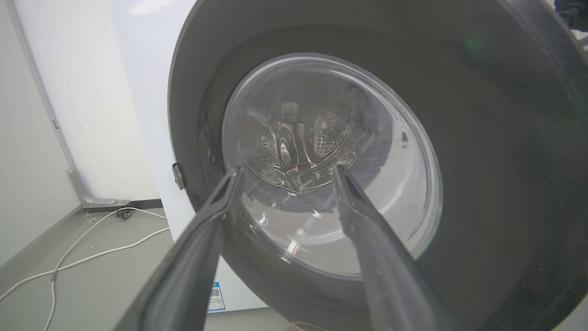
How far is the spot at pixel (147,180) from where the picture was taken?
around 105.3 centimeters
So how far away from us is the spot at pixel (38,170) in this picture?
around 83.3 centimeters
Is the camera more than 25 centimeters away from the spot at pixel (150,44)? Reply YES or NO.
YES
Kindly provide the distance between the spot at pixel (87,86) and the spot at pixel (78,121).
around 16.1 centimeters
